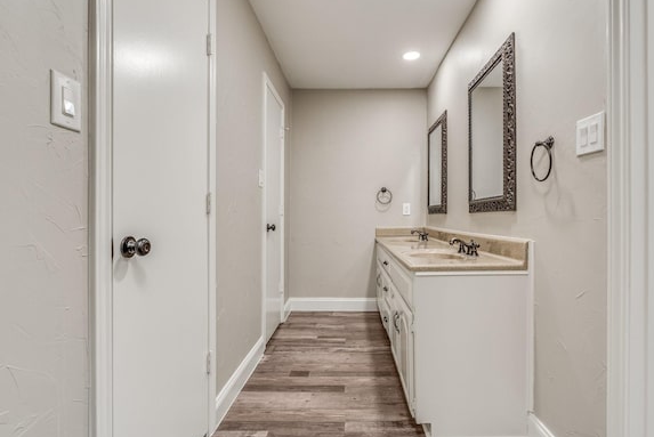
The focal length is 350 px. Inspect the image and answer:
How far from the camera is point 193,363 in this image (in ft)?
4.88

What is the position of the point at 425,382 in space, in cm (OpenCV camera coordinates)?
(44, 74, 158)

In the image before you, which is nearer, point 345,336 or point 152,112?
point 152,112

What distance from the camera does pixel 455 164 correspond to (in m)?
2.66

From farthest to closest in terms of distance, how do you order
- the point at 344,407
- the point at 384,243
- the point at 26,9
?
the point at 384,243 → the point at 344,407 → the point at 26,9

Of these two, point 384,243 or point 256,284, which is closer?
point 256,284

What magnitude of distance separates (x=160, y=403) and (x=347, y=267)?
8.57 feet

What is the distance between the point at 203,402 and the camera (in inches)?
62.0

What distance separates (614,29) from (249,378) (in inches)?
93.6

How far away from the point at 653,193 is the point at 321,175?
2951 mm

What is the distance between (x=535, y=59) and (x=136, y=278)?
1780 millimetres

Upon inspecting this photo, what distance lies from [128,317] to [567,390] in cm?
155

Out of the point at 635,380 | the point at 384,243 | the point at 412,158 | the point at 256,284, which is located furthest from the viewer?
the point at 412,158

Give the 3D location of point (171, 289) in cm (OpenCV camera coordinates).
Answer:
(-57, 26, 132)

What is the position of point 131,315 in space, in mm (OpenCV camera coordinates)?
(-590, 293, 1090)

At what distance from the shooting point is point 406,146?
3.70m

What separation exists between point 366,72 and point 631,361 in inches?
116

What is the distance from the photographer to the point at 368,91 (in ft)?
12.2

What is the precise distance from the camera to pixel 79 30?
0.87 m

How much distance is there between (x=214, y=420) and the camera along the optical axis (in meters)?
1.66

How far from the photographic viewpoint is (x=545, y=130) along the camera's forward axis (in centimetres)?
142

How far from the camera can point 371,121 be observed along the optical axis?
12.2ft

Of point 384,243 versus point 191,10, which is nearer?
point 191,10
